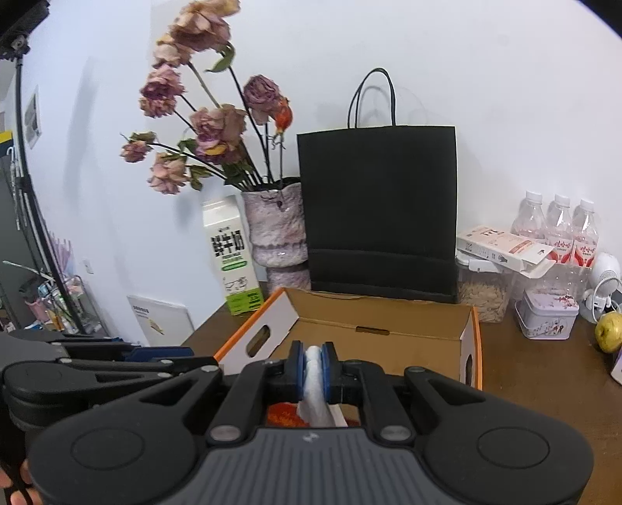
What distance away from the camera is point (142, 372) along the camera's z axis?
4.67 inches

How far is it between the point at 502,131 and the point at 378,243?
0.309 metres

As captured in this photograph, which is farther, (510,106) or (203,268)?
(203,268)

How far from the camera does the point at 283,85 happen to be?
1.568 ft

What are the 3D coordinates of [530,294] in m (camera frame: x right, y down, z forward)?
(0.379, 0.024, 0.394)

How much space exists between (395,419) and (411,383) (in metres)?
0.021

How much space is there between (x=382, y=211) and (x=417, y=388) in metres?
0.384

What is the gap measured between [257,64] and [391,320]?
0.568 metres

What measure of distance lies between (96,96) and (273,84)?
883 millimetres

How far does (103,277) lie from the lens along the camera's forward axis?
3.838 ft

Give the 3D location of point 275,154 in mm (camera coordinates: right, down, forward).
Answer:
(-72, -253, 538)

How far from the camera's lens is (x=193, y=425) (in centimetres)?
6.2

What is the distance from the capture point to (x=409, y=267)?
0.445 m

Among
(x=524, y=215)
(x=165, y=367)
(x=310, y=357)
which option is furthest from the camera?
(x=524, y=215)

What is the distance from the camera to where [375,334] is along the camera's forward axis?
18.57 inches

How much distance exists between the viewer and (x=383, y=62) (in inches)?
15.39

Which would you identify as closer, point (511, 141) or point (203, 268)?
point (511, 141)

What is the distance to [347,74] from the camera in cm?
42.7

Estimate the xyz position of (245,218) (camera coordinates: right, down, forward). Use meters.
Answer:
(-0.126, -0.117, 0.529)

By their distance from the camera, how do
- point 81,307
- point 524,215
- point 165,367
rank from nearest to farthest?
1. point 165,367
2. point 524,215
3. point 81,307

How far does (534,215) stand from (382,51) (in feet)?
1.299

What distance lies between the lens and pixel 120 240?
3.120 ft

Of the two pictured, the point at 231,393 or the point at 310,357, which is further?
the point at 310,357
